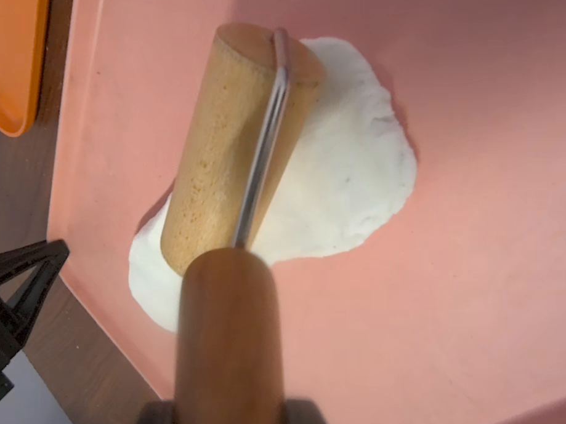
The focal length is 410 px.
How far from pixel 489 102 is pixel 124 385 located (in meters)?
0.376

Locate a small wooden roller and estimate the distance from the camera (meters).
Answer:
[234, 138], 0.117 meters

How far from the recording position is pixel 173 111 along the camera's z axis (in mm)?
200

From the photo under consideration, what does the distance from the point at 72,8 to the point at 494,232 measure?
0.214 m

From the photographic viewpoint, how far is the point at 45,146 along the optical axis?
284 mm

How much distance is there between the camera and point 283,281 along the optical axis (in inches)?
8.74

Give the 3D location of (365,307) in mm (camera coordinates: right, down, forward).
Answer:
(35, 40, 204)

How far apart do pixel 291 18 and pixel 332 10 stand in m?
0.015

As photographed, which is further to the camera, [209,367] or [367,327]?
[367,327]

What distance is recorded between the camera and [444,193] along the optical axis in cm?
16.4

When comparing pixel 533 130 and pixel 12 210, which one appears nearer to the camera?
pixel 533 130

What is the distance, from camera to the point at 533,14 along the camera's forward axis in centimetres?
13.1

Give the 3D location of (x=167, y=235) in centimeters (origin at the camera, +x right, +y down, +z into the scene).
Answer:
(-4.1, 0.8, 14.2)

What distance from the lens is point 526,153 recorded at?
5.81 inches

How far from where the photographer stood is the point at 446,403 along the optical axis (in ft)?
0.682

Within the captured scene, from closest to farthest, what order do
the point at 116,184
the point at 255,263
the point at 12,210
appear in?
1. the point at 255,263
2. the point at 116,184
3. the point at 12,210

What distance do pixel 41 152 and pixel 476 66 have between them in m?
0.289

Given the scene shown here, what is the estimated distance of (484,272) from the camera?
171 mm
